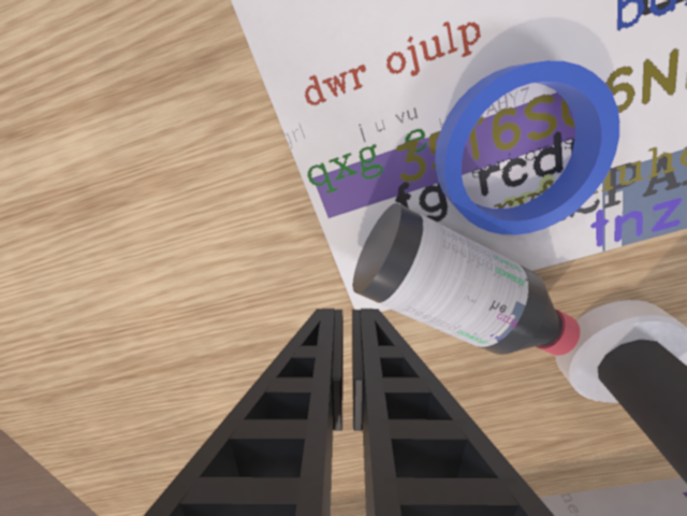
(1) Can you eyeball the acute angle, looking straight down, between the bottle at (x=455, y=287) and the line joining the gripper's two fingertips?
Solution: ~27 degrees
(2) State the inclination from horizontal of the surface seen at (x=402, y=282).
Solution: ~1 degree
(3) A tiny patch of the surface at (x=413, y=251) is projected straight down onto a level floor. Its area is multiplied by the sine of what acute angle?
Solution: ~55 degrees
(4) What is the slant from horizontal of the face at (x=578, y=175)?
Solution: ~90 degrees
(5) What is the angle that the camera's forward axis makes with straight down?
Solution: ~27 degrees
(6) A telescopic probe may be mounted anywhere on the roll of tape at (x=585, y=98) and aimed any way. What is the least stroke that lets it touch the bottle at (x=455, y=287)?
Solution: ~9 millimetres
